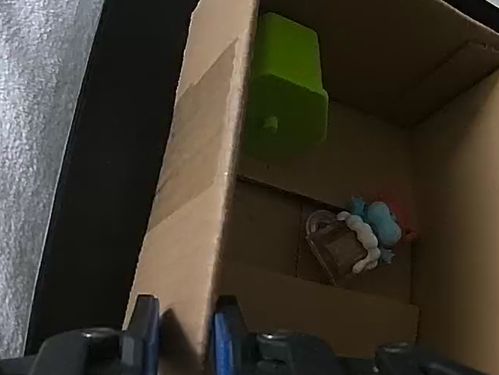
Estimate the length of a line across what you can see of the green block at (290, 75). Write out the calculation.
Actual span ~ 6.3 cm
Edge pixels: (283, 159), (295, 22)
Span in pixels = sqrt((295 - 283)**2 + (159 - 22)**2) = 138 px
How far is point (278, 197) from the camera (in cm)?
26.6
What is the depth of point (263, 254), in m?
0.250
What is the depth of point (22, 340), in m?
0.214
